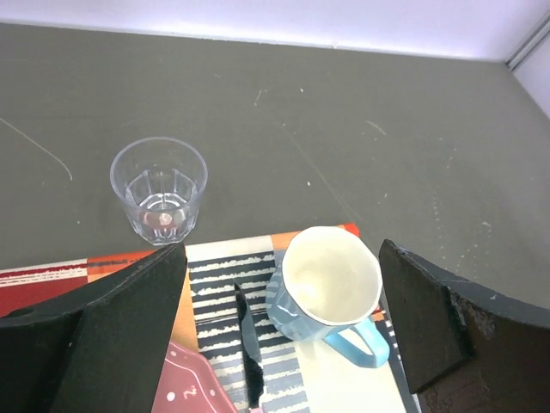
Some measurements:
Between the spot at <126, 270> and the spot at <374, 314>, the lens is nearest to the spot at <126, 270>.
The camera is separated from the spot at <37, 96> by 42 centimeters.
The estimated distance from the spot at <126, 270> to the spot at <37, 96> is 44 centimeters.
